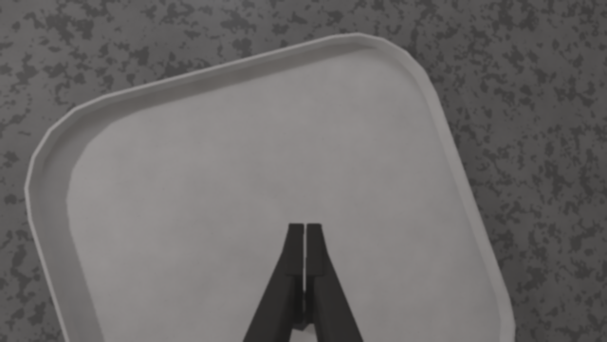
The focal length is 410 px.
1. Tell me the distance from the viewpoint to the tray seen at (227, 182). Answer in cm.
29.9
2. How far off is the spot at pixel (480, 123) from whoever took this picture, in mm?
345
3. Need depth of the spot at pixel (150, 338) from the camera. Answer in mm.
279
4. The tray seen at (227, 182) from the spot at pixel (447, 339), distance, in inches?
8.2
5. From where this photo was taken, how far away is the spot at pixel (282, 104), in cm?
31.3
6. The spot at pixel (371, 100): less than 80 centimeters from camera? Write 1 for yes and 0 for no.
1
